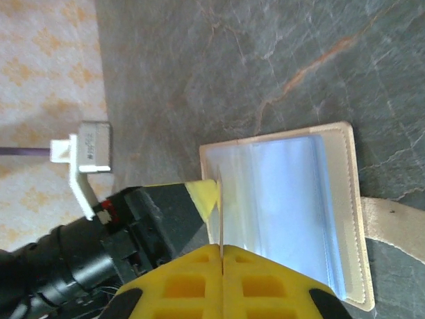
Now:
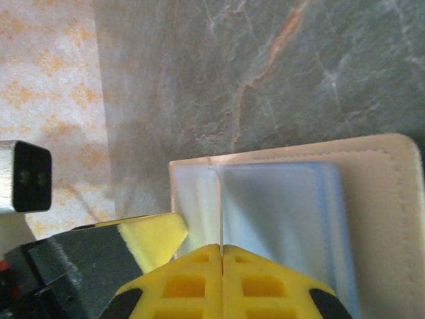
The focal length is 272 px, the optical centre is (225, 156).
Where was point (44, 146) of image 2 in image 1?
[44, 122]
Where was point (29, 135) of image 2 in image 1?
[30, 111]
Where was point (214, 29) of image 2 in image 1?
[245, 63]
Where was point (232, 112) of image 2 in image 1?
[256, 116]
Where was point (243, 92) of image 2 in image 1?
[264, 106]
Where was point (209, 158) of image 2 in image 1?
[237, 141]
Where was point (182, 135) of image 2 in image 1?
[210, 125]
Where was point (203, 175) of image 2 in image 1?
[230, 153]
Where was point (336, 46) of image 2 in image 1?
[319, 95]
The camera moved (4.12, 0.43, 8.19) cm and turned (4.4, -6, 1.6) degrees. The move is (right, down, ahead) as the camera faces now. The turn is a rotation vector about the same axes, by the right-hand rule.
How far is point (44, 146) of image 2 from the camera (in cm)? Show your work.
In image 1: (44, 122)
Lens distortion: small
Without the rotation = (44, 122) rotated by (-4.4, 6, -1.6) degrees = (83, 149)
Disparity in x = 83 - 44 = 39 px
Pixels from centre = 83 - 225 = -142 px
Depth = (focal length * move right - pixels from centre * move ahead) / disparity = (272 * 4.12 - (-142) * 8.19) / 39 = (1120.64 - (-1162.98)) / 39 = 2283.62 / 39 = 58.6 cm
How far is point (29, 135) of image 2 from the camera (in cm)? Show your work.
In image 1: (30, 111)
Lens distortion: small
Without the rotation = (30, 111) rotated by (-4.4, 6, -1.6) degrees = (71, 139)
Disparity in x = 71 - 29 = 42 px
Pixels from centre = 71 - 225 = -154 px
Depth = (focal length * move right - pixels from centre * move ahead) / disparity = (272 * 4.12 - (-154) * 8.19) / 42 = (1120.64 - (-1261.26)) / 42 = 2381.9 / 42 = 56.7 cm
